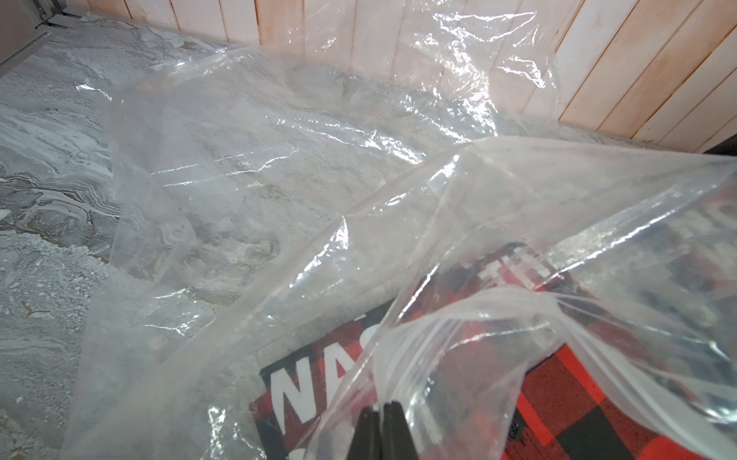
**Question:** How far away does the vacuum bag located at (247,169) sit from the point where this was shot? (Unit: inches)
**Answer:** 12.3 in

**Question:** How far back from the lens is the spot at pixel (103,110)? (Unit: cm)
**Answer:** 33.6 cm

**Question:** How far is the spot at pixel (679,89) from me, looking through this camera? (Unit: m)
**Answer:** 0.423 m

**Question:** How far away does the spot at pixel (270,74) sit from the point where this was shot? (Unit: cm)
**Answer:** 41.3 cm

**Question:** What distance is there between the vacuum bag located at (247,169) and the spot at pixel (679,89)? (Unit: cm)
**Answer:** 60.1 cm

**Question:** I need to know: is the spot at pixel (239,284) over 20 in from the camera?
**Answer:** No

